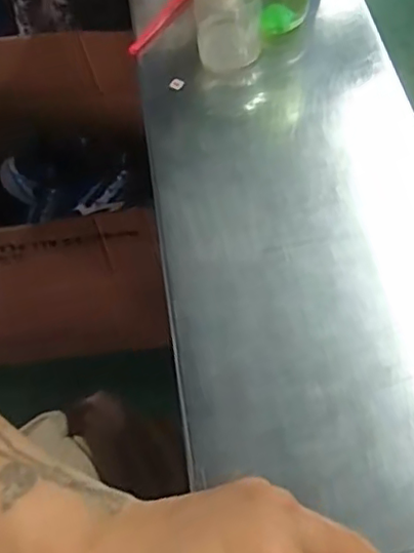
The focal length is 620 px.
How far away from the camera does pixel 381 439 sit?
415mm

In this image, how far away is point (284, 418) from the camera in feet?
1.397

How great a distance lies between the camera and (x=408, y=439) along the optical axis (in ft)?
1.354

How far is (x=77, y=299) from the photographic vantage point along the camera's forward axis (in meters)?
0.955

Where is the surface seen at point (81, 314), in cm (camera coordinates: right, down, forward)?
(-18.9, 5.2, 100.3)

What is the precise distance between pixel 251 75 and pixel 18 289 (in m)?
0.499

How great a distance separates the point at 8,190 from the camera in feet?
3.872

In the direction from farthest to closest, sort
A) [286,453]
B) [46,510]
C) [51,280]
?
[51,280]
[286,453]
[46,510]

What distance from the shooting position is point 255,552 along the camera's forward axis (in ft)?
0.903

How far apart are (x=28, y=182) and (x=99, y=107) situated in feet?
0.669

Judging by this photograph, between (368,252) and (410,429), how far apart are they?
5.13 inches

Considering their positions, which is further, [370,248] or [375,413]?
[370,248]

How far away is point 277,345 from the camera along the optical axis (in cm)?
44.8

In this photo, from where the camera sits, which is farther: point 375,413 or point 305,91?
point 305,91

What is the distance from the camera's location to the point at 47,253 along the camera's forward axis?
2.747ft

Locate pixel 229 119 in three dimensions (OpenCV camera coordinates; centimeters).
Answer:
(2.1, -14.7, 56.1)

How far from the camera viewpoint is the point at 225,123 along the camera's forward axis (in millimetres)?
556

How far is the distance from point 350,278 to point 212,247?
0.109 m

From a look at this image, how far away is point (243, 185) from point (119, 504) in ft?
0.906

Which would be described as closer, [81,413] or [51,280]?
[81,413]

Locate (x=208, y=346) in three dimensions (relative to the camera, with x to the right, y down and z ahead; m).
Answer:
(0.003, 0.047, 0.449)

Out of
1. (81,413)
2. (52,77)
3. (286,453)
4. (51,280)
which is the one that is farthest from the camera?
(52,77)

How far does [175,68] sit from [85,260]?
0.369 meters
